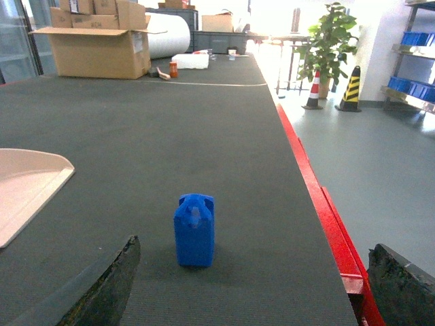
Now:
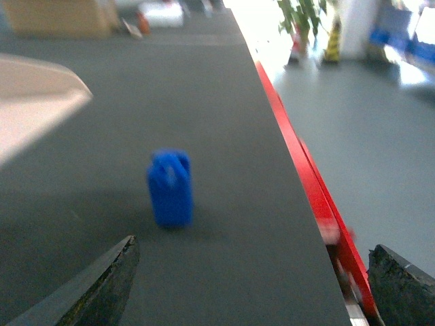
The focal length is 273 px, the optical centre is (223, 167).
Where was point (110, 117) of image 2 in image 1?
[138, 155]
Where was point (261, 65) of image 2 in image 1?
[282, 108]
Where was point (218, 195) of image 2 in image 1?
[239, 237]
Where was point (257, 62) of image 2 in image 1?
[278, 105]
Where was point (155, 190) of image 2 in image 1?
[180, 231]
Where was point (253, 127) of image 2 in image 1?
[274, 170]
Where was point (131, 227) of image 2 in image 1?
[154, 266]
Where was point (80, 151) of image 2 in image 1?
[109, 187]
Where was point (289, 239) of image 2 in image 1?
[310, 288]
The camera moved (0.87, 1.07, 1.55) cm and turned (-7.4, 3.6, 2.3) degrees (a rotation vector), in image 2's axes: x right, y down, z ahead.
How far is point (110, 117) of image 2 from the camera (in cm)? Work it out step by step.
In image 1: (138, 155)
Lens distortion: small
Without the rotation = (138, 155) rotated by (7.4, -3.6, -2.3) degrees = (116, 123)
Shift in x = 116 - 110 = 6 px, too small to triangulate
Depth by eye ≈ 60.6 cm
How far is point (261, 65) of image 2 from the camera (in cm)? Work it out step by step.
In image 1: (282, 108)
Lens distortion: small
Without the rotation = (282, 108) rotated by (7.4, -3.6, -2.3) degrees = (263, 69)
Shift in y = 69 - 65 = 4 px, too small to triangulate
Depth by eye ≈ 94.3 cm
